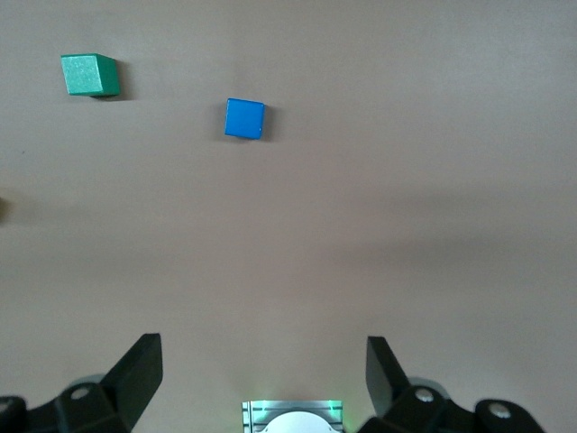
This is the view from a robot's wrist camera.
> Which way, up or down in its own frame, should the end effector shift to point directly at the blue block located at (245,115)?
up
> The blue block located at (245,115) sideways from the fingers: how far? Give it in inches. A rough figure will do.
left: 2
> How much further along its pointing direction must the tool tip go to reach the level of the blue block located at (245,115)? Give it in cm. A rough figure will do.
33
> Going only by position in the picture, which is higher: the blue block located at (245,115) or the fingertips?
the blue block located at (245,115)
